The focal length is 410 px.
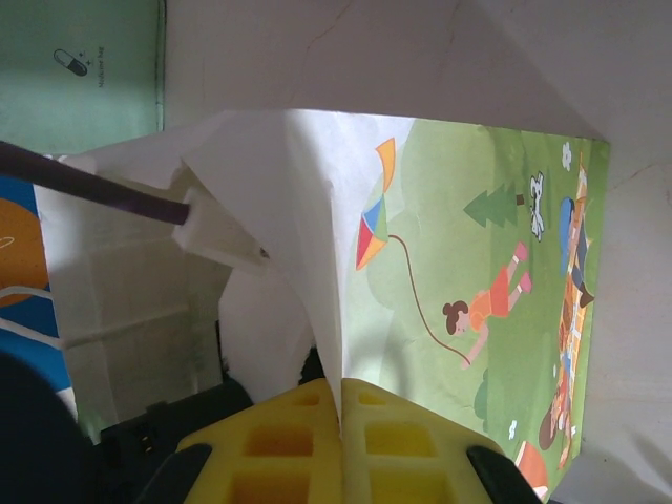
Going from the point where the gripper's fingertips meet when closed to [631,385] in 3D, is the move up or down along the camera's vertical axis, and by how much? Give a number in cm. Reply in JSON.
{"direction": "down", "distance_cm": 4.9}

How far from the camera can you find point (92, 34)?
53.6 centimetres

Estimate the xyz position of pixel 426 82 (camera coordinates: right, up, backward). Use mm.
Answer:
(72, 131, -318)

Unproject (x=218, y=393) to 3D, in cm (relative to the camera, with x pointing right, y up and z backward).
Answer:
(-4.3, -5.2, -15.2)

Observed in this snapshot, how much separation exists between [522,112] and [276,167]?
23.9 centimetres

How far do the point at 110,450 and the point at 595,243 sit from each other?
0.266 m

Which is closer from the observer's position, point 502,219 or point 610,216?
point 502,219

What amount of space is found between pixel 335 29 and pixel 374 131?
0.320 meters

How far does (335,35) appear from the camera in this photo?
0.375 metres

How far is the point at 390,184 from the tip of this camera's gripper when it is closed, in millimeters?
56

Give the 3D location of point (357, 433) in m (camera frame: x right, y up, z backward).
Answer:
(0.004, -0.030, -0.067)

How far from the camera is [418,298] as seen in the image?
0.127 meters

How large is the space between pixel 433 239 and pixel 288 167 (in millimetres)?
58

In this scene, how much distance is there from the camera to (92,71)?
554mm

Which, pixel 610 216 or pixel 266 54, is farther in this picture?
pixel 266 54

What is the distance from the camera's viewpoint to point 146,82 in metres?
0.604

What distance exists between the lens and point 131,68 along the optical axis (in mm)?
584

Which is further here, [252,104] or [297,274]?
[252,104]

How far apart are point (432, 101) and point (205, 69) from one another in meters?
0.356

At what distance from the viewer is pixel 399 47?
0.330 metres

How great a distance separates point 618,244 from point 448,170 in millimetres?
177

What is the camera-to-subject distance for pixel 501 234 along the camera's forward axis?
0.159 m

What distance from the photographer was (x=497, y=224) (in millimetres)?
156

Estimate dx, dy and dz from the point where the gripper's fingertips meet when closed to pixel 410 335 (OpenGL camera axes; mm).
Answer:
(22, 8, -31)

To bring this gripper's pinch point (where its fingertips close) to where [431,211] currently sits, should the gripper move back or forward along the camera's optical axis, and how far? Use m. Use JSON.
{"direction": "forward", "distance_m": 0.033}

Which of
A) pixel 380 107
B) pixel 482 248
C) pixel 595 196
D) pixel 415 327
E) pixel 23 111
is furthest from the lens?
pixel 23 111

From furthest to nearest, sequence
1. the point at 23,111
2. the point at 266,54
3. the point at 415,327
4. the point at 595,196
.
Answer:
the point at 23,111
the point at 266,54
the point at 595,196
the point at 415,327
